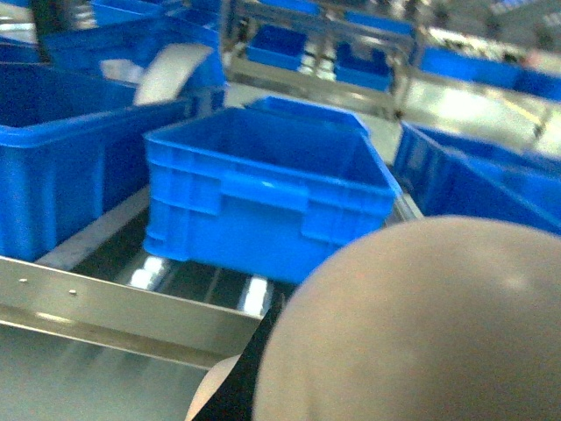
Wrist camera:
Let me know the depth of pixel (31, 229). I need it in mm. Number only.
403

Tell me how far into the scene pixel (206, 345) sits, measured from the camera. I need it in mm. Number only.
419

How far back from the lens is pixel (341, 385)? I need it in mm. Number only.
63

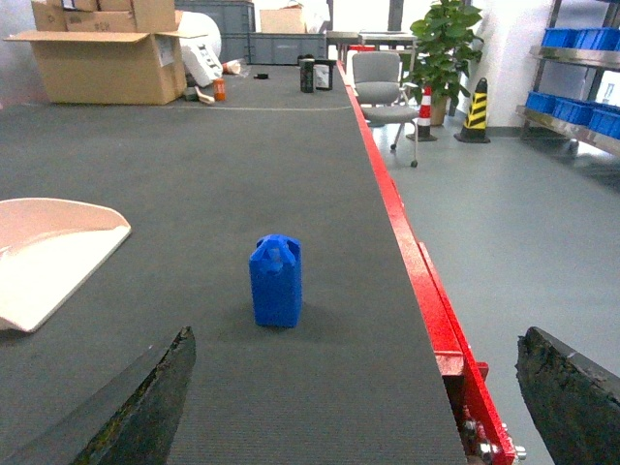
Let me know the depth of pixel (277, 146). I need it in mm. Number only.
1012

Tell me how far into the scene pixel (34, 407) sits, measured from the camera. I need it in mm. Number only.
329

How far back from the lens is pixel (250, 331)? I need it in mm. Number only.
405

